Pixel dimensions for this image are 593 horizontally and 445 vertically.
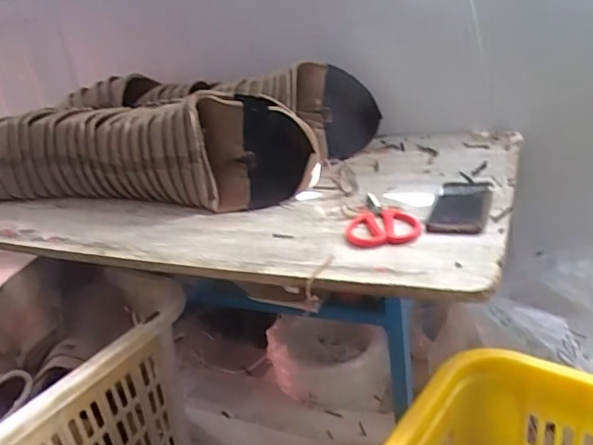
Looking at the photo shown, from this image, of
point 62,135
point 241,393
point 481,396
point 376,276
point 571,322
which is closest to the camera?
point 376,276

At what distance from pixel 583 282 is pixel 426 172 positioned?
343mm

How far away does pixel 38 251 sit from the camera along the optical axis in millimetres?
828

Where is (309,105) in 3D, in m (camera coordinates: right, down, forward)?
(0.025, -0.236, 1.019)

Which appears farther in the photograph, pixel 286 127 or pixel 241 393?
pixel 241 393

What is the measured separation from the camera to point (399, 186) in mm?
870

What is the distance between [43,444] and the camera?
2.256 feet

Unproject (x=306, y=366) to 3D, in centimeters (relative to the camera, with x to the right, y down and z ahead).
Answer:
(2.2, 32.6, 115.0)

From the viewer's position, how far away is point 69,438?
2.388 feet

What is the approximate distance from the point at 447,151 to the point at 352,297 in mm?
351

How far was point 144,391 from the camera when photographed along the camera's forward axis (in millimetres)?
842

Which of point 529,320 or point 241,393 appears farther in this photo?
point 241,393

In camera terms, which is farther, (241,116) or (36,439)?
(241,116)

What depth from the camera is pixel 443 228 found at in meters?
0.665

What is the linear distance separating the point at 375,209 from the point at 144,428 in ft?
1.740

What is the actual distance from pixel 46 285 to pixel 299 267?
1.602 feet

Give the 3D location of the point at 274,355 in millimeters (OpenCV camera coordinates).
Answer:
(-51, 313, 1198)

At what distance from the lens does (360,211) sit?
2.492ft

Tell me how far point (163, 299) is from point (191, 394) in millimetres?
393

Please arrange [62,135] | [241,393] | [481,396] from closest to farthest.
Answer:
1. [481,396]
2. [62,135]
3. [241,393]

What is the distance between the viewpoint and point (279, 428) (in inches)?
43.78

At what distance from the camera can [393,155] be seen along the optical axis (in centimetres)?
102.3

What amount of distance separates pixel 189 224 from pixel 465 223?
0.428 m
